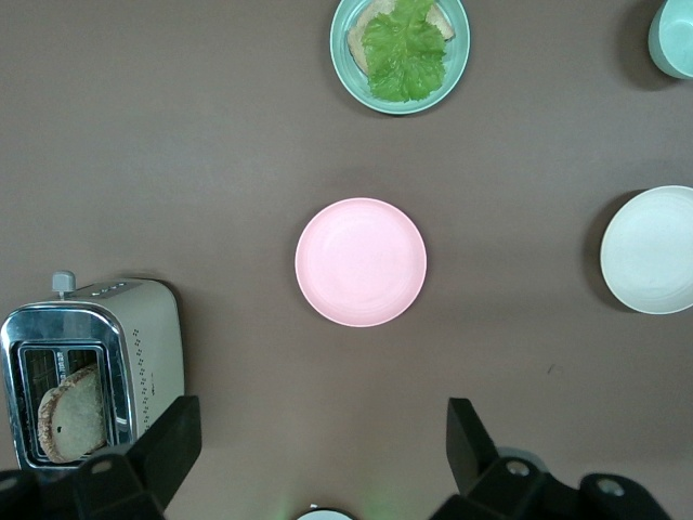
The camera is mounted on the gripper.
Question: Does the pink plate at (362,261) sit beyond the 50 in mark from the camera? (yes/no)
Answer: no

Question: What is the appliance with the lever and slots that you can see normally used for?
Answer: Toasting bread.

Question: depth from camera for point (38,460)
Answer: 20.9 in

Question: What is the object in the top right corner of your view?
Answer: It is a light teal cup or bowl, partly cut off by the edge.

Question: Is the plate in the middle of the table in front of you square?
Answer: No, the plate in the middle is round.

